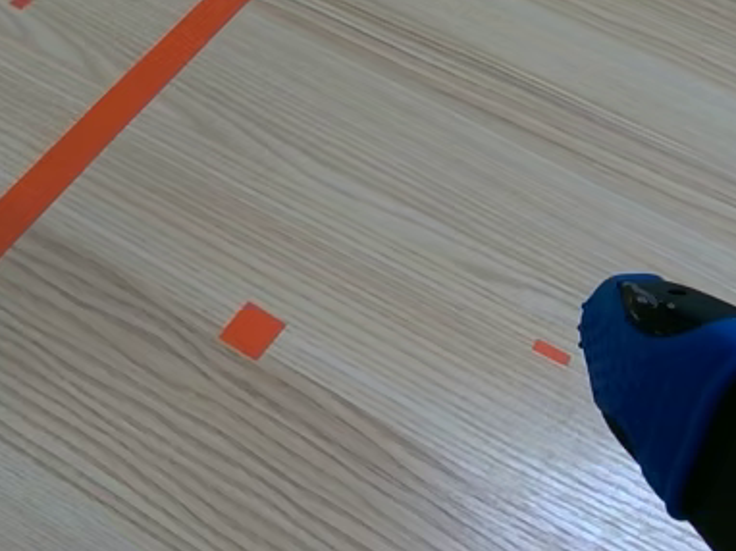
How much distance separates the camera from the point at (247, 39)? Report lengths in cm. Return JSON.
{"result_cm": 37}
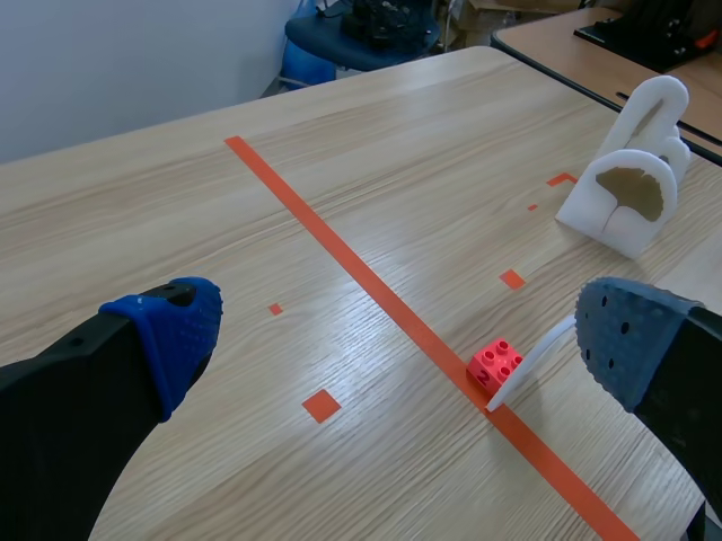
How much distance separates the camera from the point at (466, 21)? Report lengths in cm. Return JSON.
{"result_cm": 187}
